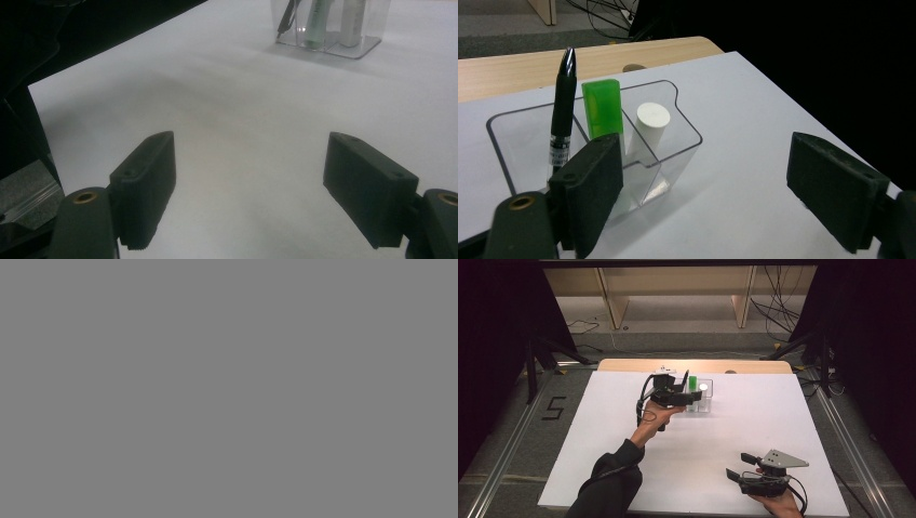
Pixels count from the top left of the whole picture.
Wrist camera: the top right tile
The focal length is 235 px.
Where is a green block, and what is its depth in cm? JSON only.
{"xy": [602, 107], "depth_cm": 15.4}
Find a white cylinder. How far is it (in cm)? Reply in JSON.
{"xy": [647, 132], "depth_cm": 18.3}
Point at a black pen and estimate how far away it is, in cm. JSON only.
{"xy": [562, 115], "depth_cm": 14.3}
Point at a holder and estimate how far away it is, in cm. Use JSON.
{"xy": [674, 145], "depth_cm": 21.0}
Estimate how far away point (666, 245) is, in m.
0.212
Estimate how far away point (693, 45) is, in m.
0.521
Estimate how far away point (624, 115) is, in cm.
19.0
